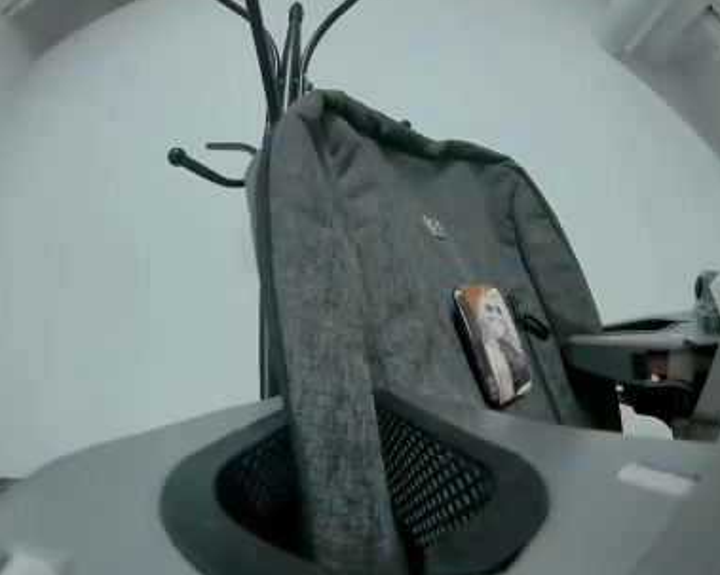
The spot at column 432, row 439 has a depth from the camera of 7.7cm.
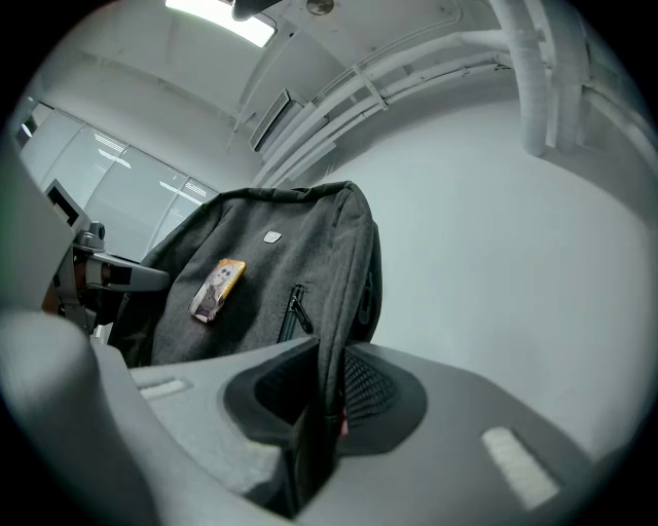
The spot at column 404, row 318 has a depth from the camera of 58.1cm.
